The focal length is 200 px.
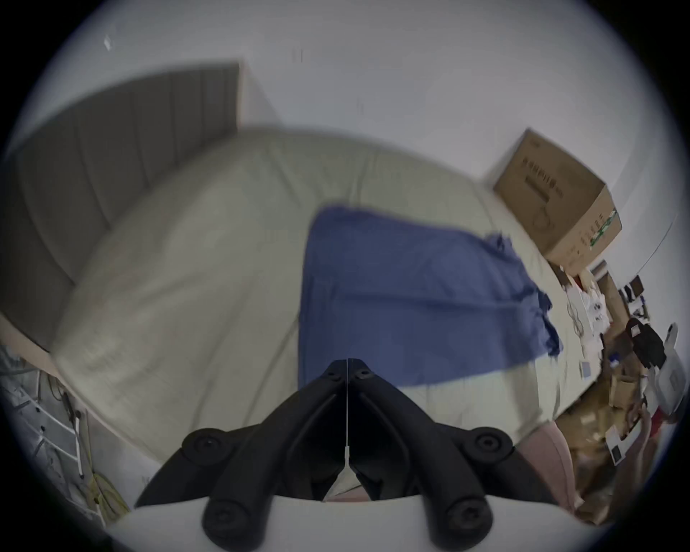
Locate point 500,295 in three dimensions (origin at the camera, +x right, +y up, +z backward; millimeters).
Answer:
(357, -43, -384)

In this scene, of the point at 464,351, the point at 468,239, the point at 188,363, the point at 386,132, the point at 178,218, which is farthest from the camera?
the point at 386,132

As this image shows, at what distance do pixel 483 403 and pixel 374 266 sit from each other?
29.8 centimetres

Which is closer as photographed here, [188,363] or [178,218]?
[188,363]

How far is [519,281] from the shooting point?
0.444m

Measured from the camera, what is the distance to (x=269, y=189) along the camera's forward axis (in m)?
0.431

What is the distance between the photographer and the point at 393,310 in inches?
11.85

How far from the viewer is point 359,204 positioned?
1.507 ft

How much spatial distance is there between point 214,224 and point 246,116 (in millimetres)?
857

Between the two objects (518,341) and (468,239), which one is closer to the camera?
(518,341)

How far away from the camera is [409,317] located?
0.981 feet

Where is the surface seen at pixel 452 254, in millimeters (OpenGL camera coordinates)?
(245, 52, -424)

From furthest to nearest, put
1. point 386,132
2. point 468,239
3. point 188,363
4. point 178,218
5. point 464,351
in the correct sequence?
point 386,132 → point 468,239 → point 178,218 → point 464,351 → point 188,363

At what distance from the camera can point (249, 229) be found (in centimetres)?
34.3

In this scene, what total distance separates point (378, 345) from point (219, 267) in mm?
265

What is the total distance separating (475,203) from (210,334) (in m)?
0.915

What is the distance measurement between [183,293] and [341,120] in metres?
0.986

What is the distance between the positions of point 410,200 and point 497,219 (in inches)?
18.09

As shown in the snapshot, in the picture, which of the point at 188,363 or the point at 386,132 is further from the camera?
the point at 386,132

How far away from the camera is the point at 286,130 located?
0.788m

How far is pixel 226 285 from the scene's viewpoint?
267 mm

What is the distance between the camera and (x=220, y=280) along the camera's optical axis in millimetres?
269

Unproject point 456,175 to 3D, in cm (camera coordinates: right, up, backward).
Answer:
(57.1, 52.3, -87.2)
